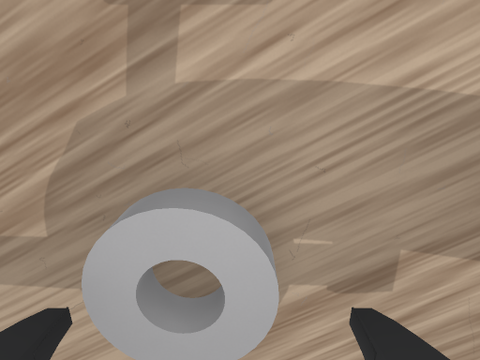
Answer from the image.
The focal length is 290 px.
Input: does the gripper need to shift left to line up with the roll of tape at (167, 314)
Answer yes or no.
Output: Yes.
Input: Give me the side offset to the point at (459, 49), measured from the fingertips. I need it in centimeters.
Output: Right by 8.3 centimeters.
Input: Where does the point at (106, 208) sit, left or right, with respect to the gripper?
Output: Left.
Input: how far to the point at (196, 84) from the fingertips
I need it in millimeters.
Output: 85 millimeters.
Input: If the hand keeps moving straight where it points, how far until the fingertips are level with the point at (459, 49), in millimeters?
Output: 16 millimeters.
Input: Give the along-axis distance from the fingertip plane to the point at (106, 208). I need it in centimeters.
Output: 1.7 centimeters.
